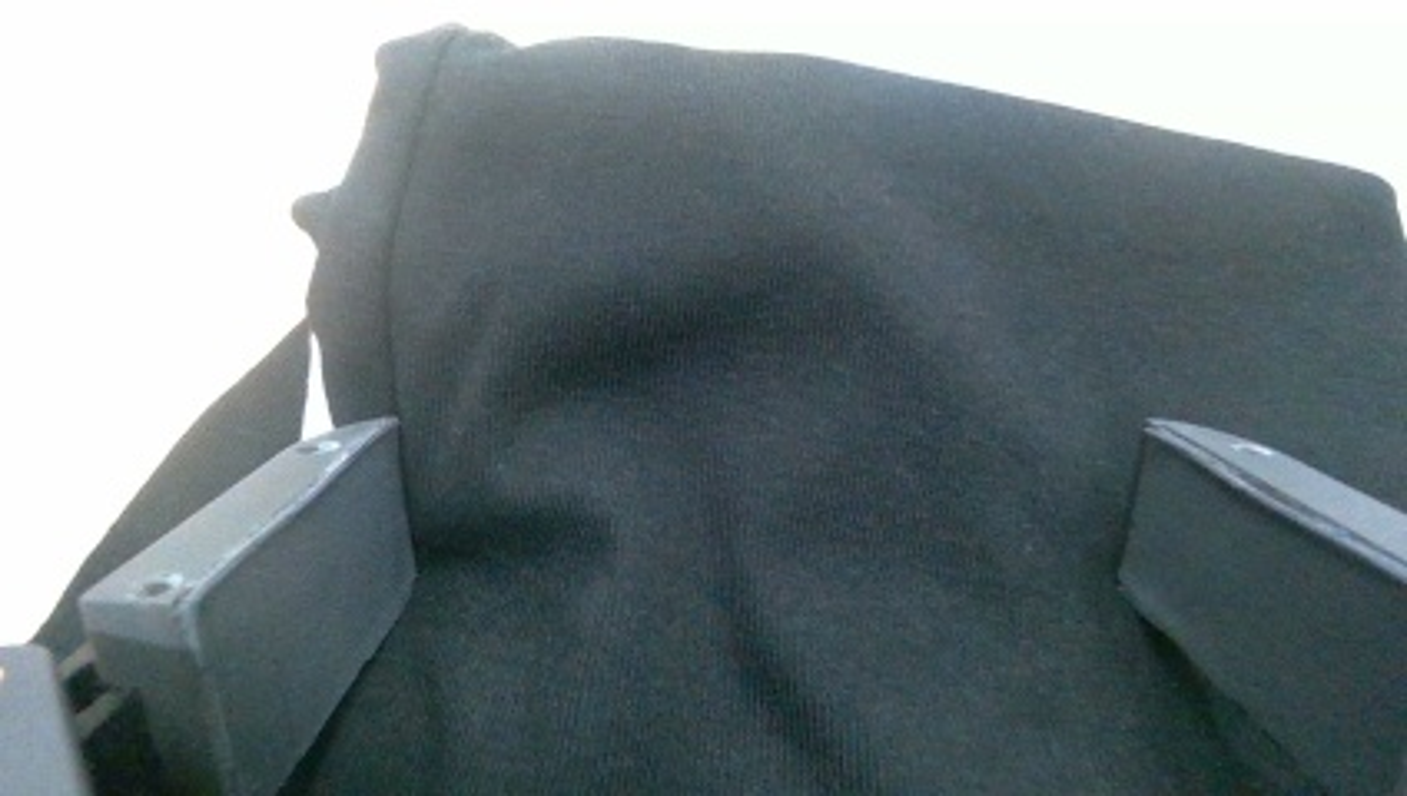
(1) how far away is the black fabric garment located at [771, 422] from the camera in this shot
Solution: 105 mm.
